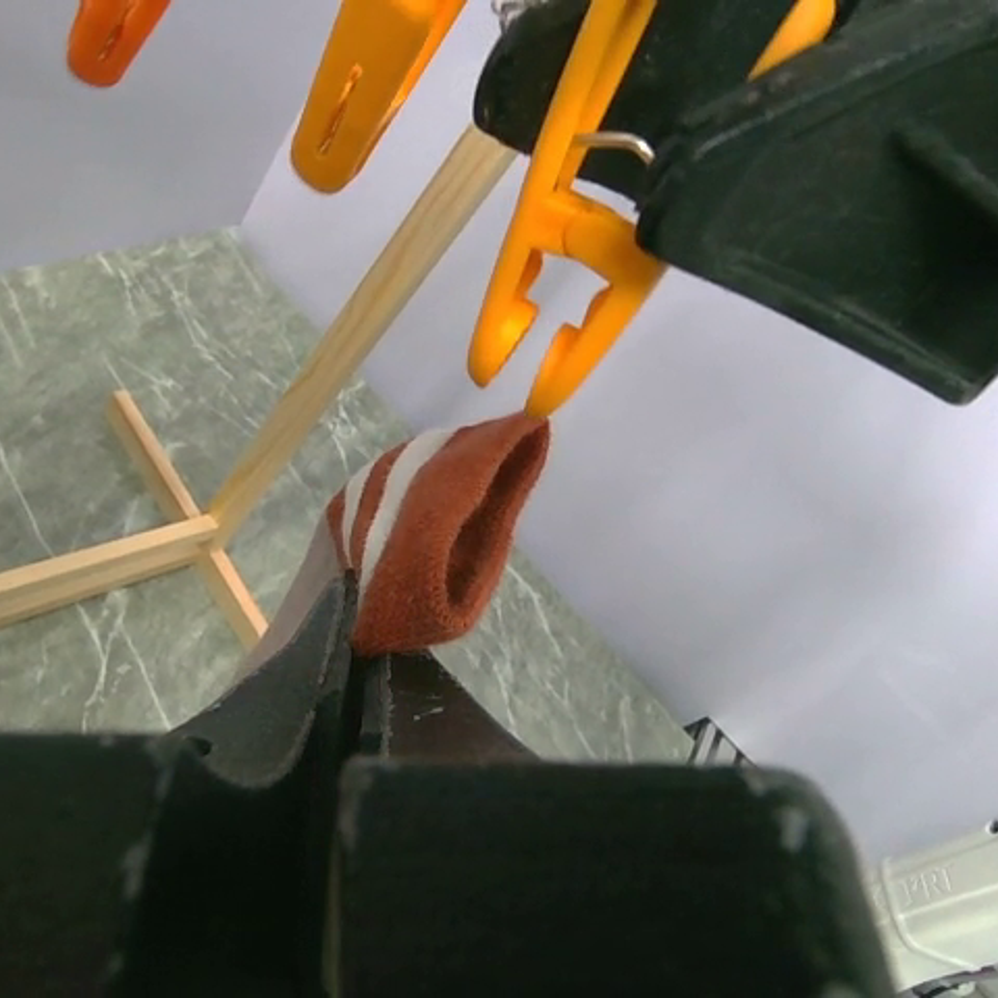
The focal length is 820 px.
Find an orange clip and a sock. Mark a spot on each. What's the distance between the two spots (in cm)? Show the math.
Orange clip: pixel (381, 42), depth: about 11.3 cm
Sock: pixel (418, 524), depth: about 12.3 cm
Difference across the image: about 6.8 cm
Depth difference = 12.3 - 11.3 = 1.0 cm
Straight-line distance = sqrt(difference across the image^2 + depth difference^2) = sqrt(6.8^2 + 1.0^2) = 6.9 cm
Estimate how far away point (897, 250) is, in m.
0.109
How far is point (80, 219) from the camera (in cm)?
67.0
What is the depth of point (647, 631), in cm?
81.3
